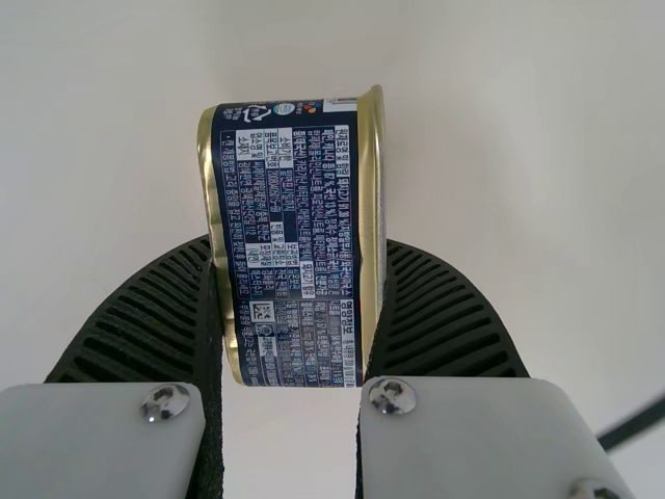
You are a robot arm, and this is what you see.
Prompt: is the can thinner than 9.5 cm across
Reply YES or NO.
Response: YES

